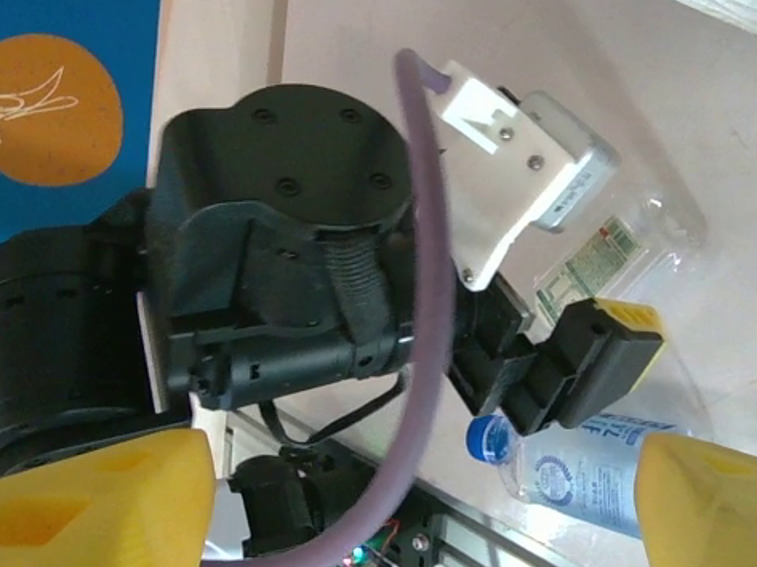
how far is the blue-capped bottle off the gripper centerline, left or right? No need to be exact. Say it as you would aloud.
right by nine centimetres
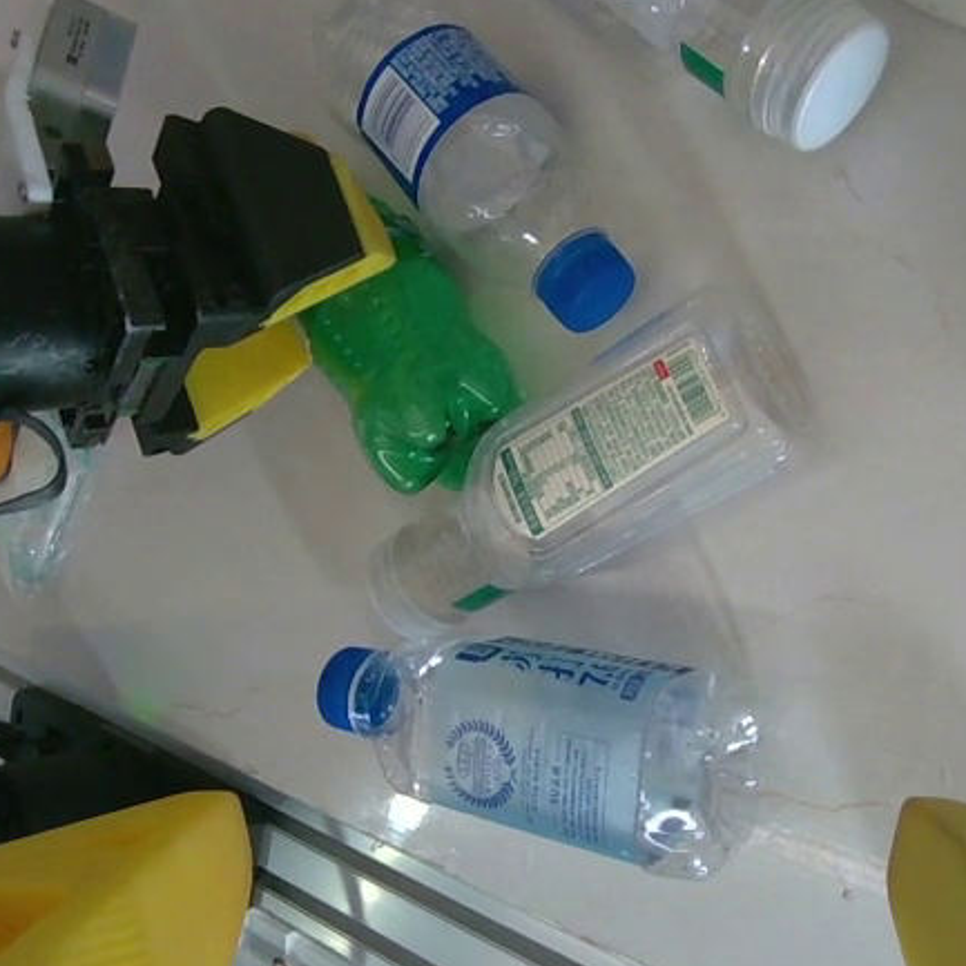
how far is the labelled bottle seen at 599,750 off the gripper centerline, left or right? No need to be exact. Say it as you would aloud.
right by one centimetre
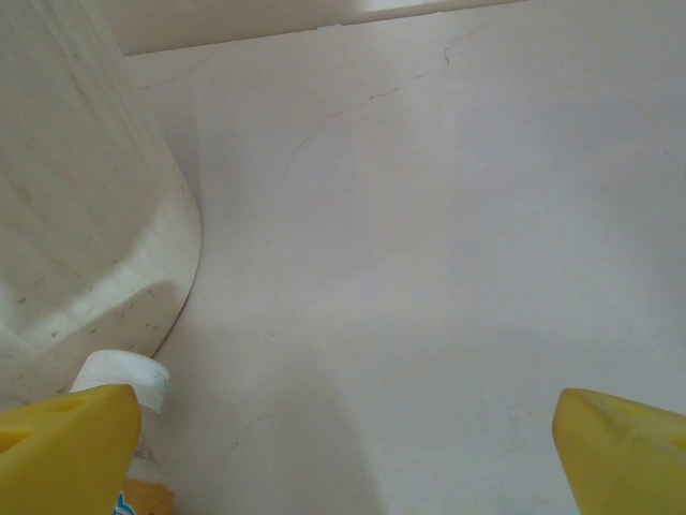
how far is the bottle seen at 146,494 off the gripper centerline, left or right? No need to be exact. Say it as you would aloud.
left by six centimetres
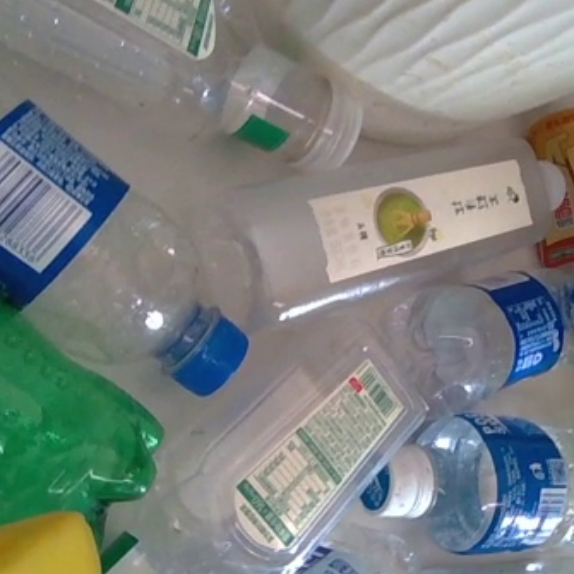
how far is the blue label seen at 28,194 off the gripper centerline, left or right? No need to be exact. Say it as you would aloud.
left by eleven centimetres
